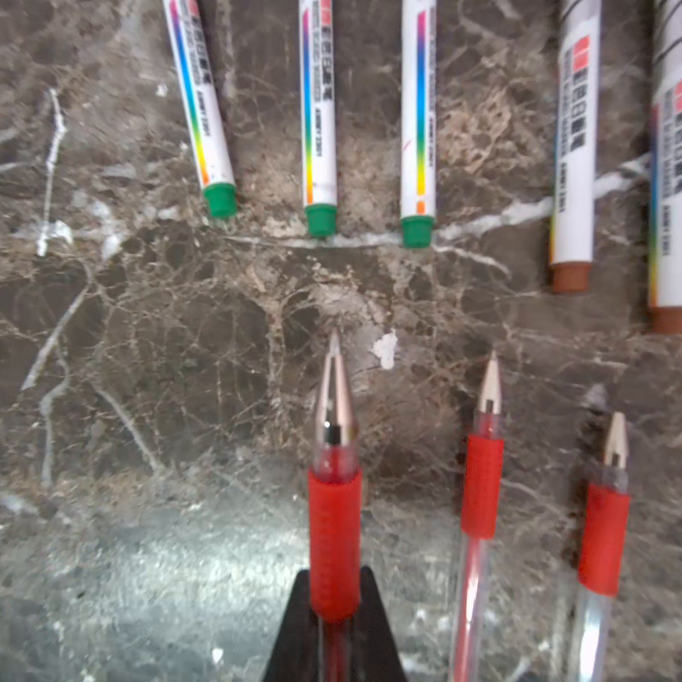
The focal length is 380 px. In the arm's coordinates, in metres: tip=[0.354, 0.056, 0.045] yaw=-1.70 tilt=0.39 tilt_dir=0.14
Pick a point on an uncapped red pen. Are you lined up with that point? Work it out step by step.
Uncapped red pen: pixel (334, 507)
Going straight down, the gripper lands at: (336, 487)
Offset right in the picture: about 0.005 m
Offset up in the picture: about 0.025 m (as if seen from straight overhead; perspective puts the point's pixel below the landing spot)
Picture right, in the arm's axes = (cos(yaw), sin(yaw)) = (cos(-1.70), sin(-1.70)) = (-0.129, -0.992)
Picture up, in the arm's axes = (-sin(yaw), cos(yaw)) = (0.992, -0.129)
Move = offset right * picture right + offset up * picture up = 0.005 * (-0.129, -0.992) + 0.025 * (0.992, -0.129) = (0.024, -0.008) m
Goal = tip + move = (0.354, 0.056) + (0.024, -0.008) = (0.378, 0.048) m
Length of the move = sqrt(0.024^2 + (-0.008)^2) = 0.025 m
Lined up (within 0.02 m)? 0.025 >= 0.02, so no
